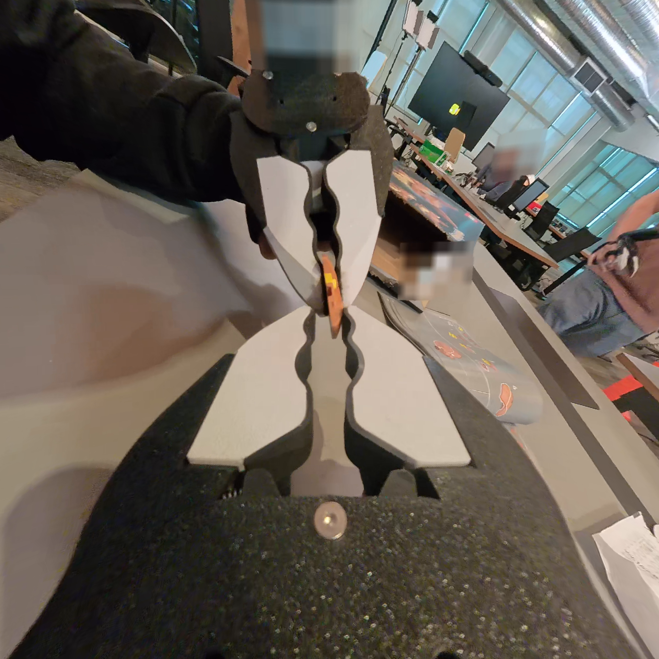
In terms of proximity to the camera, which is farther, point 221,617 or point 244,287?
point 244,287

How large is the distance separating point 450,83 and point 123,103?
20.056 ft

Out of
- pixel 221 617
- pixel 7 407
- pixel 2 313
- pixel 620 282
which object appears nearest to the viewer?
pixel 221 617

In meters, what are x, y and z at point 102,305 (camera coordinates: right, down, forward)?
(-0.145, -0.015, 0.176)

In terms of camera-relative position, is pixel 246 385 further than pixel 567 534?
Yes

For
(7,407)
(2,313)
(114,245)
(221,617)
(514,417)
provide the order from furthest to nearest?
(514,417) → (114,245) → (2,313) → (7,407) → (221,617)

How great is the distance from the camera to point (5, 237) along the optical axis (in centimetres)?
17.6

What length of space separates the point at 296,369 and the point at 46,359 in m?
0.147

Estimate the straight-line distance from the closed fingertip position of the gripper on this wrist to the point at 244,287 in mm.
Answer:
128

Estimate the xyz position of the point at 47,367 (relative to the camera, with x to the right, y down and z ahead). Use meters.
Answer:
(-0.145, 0.019, 0.142)

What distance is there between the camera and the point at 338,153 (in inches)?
6.30

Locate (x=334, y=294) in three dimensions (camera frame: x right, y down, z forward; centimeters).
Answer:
(0.2, -1.7, 13.1)

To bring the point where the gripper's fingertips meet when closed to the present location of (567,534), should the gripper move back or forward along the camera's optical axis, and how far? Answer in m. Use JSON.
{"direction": "back", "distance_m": 0.092}

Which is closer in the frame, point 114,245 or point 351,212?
point 351,212

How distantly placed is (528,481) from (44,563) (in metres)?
0.164

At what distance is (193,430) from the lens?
6.9cm

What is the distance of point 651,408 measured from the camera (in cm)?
121.8

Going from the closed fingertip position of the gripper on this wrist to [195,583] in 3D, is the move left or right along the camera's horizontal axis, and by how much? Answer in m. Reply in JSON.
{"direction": "left", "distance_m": 0.020}

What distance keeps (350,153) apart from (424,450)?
15.7 centimetres

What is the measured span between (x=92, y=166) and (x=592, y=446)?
618 millimetres

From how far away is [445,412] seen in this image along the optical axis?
75 millimetres

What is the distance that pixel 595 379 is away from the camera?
3.009m

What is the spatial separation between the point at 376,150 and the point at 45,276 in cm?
21.5

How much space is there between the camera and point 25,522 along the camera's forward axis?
10.7 centimetres

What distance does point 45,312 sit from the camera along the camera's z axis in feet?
0.519

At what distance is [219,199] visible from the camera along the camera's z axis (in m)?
0.283

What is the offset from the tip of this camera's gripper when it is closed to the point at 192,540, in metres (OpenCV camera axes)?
(-0.023, 0.045, -0.097)
